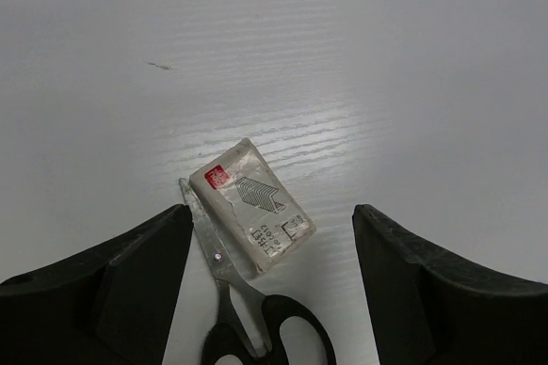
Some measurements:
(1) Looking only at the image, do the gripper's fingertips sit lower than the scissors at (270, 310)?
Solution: no
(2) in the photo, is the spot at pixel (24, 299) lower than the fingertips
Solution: yes
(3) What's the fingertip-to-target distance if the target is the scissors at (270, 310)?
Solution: 0.048 m
